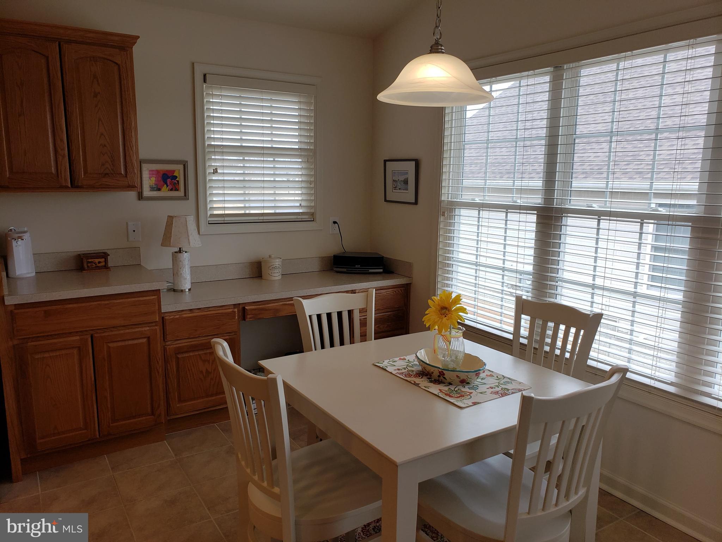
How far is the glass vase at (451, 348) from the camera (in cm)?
199.6
